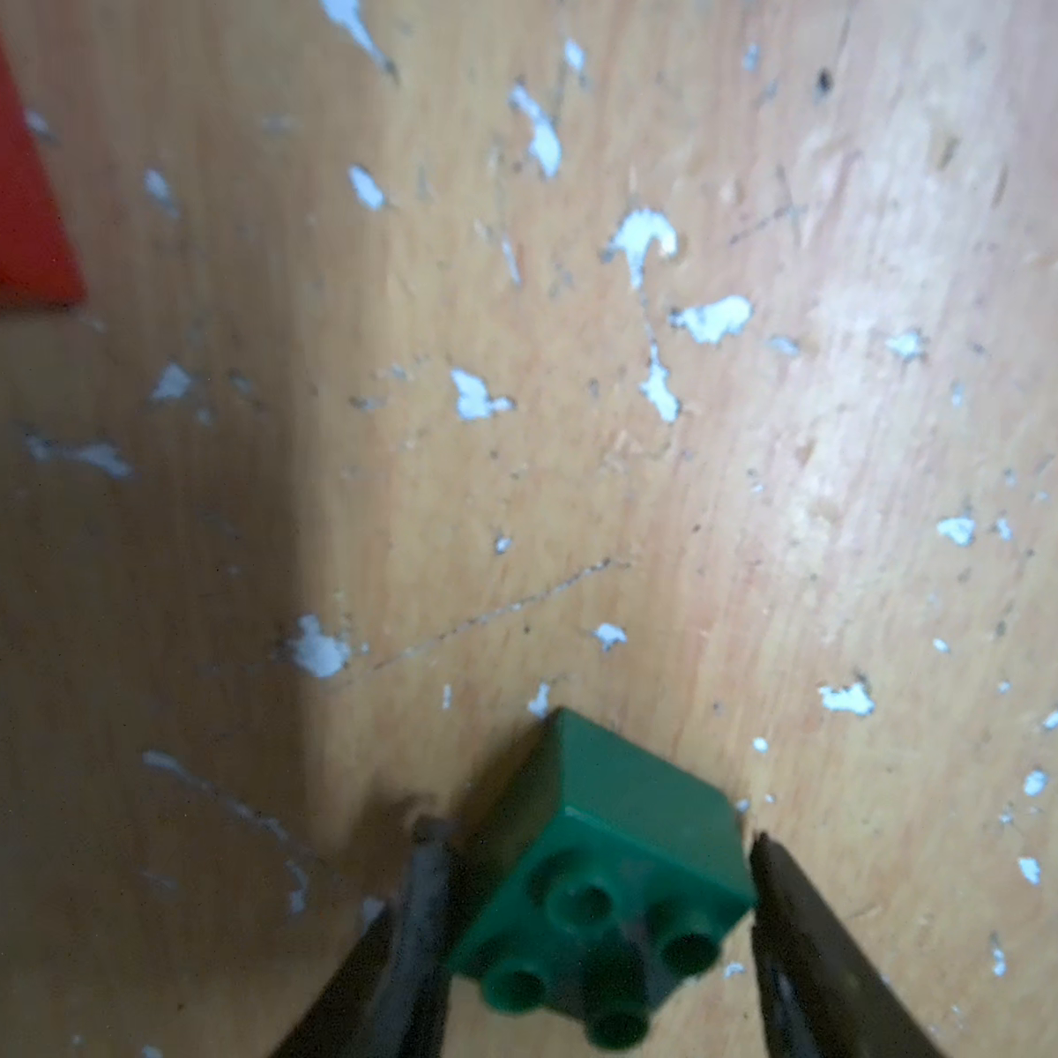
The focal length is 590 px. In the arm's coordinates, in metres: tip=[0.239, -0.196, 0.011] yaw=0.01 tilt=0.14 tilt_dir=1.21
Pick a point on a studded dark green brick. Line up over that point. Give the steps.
Studded dark green brick: at (604, 894)
Going straight down, the gripper lands at: (592, 871)
Gap right in the image ≈ 0.001 m
Gap up in the image ≈ 0.010 m, after correcting for the viewing angle (in raw pixels, the point is below the landing spot)
Image right, in the arm's axes = (cos(yaw), sin(yaw)) = (cos(0.01), sin(0.01)) = (1.000, 0.010)
Image up, in the arm's axes = (-sin(yaw), cos(yaw)) = (-0.010, 1.000)
Move = gap right * image right + gap up * image up = 0.001 * (1.000, 0.010) + 0.010 * (-0.010, 1.000) = (0.001, 0.010) m
New position = tip + move = (0.239, -0.196) + (0.001, 0.010) = (0.240, -0.186) m
Distance to move = sqrt(0.001^2 + 0.010^2) = 0.010 m
Already lined up (within 0.02 m)? 0.010 < 0.02, so yes
